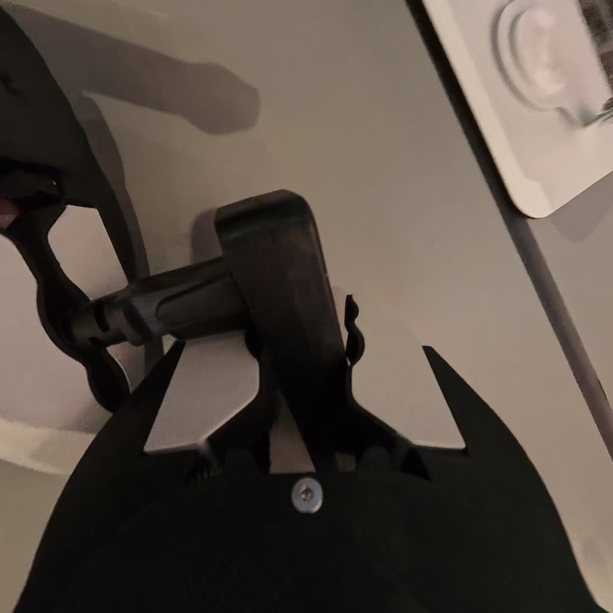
Operator: Estimate the distance that separates the surface at (377, 370) and the table at (372, 126).
A. 308 mm
B. 163 mm
Robot: B.
Operator: Estimate the distance that separates the surface at (594, 0) and the surface at (55, 95).
A. 2817 mm
B. 4127 mm
Robot: A.
Operator: Estimate the distance that separates the surface at (505, 341) and the surface at (338, 387).
A. 72 mm
B. 46 mm
C. 170 mm
D. 110 mm
Robot: C.
Operator: Estimate the distance that separates the surface at (538, 286) and the surface at (79, 440).
A. 1181 mm
B. 284 mm
C. 139 mm
D. 579 mm
Robot: B.
Operator: Is the table at (372, 126) at less than 400 mm from the camera?
A. Yes
B. No
Robot: A.
Operator: Which is the far one, the surface at (594, 0) or the surface at (55, 95)?
A. the surface at (594, 0)
B. the surface at (55, 95)
Robot: A.
Operator: does the surface at (79, 440) sit further than 150 mm away from the lens
A. No
B. Yes
Robot: A.
Operator: What depth does the camera see the surface at (338, 387) at?
A. 91 mm
B. 48 mm
Robot: A.
